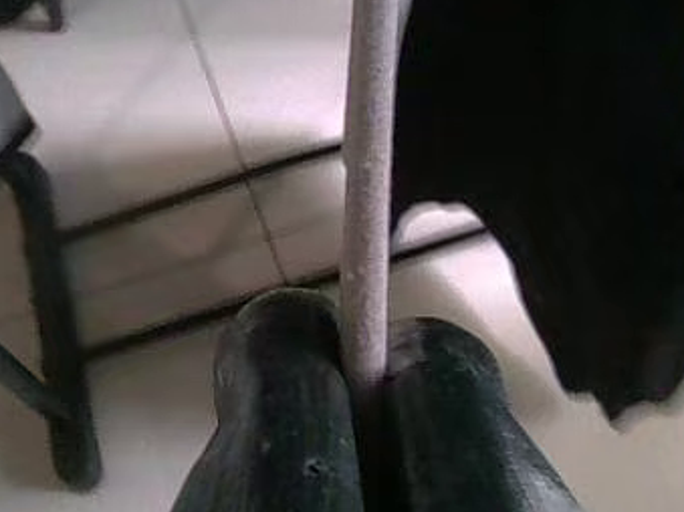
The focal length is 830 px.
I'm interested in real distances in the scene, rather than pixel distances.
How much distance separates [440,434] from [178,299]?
2.652 ft

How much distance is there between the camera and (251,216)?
2.921 ft

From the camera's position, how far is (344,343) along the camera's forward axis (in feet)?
0.253

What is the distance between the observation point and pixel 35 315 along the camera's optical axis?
839 millimetres

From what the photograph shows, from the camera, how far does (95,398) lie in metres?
0.820

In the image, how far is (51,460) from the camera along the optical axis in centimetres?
80.0

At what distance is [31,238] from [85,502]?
0.289 metres

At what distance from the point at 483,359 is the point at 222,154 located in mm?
855

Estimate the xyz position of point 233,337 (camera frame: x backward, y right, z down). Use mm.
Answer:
(-85, -11, 9)

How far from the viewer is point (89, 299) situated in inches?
33.86

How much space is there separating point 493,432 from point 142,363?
0.798 m

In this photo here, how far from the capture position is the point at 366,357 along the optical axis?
0.255 ft

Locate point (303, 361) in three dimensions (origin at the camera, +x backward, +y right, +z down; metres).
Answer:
(-0.072, -0.003, 0.009)

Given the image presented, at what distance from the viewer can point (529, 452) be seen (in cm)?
7.1

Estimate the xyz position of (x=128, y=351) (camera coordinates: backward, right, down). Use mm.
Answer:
(-834, -221, 99)

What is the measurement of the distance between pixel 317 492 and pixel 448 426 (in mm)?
13

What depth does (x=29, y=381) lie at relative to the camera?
2.335 feet
